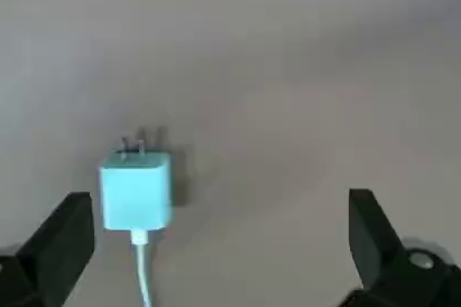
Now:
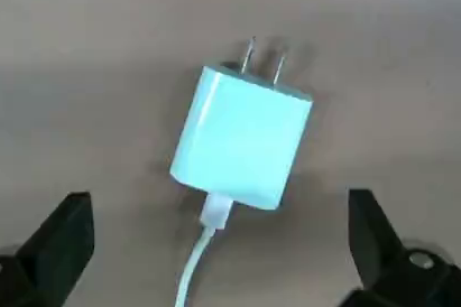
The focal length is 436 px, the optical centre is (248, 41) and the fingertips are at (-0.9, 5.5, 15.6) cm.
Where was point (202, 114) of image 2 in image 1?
[107, 192]
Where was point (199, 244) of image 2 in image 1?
[139, 262]
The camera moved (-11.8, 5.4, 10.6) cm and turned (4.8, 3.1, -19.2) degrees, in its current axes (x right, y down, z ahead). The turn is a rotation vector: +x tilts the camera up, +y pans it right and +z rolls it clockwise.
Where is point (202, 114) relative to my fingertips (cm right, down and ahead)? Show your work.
Same point in image 1: (107, 192)
Lens distortion: small
Corrected for the turn = (107, 192) rotated by (-4.8, -3.1, 19.2) degrees = (26, 175)
Shift in x = 26 − 202 = -176 px
Pixels from centre = 26 − 248 = -222 px
Depth = (focal length × move right − pixels from centre × move ahead) / shift = (436 × (-11.8) − (-222) × 10.6) / (-176) = (-5144.8 − (-2353.2)) / (-176) = -2791.6 / (-176) = 15.9 cm
Right of the camera = (x − centre x) × depth / focal length = (202 − 248) × 15.9 / 436 = -1.7 cm
Down from the camera = (y − centre y) × depth / focal length = (114 − 41) × 15.9 / 436 = 2.7 cm
Offset = (right, down, depth) − fingertips = (-1.7, 2.7, 15.9) − (-0.9, 5.5, 15.6) = (-0.8, -2.8, 0.3) cm
Would closing now pinch that exact spot? no
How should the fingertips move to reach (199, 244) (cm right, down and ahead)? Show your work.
Same point in image 1: (139, 262)
Lens distortion: small
Corrected for the turn = (139, 262) rotated by (-4.8, -3.1, 19.2) degrees = (31, 258)
Shift in x = 31 − 199 = -168 px
Pixels from centre = 31 − 248 = -217 px
Depth = (focal length × move right − pixels from centre × move ahead) / shift = (436 × (-11.8) − (-217) × 10.6) / (-168) = (-5144.8 − (-2300.2)) / (-168) = -2844.6 / (-168) = 16.9 cm
Right of the camera = (x − centre x) × depth / focal length = (199 − 248) × 16.9 / 436 = -1.9 cm
Down from the camera = (y − centre y) × depth / focal length = (244 − 41) × 16.9 / 436 = 7.9 cm
Offset = (right, down, depth) − fingertips = (-1.9, 7.9, 16.9) − (-0.9, 5.5, 15.6) = (-1.0, 2.4, 1.3) cm
Would closing now pinch that exact spot? no
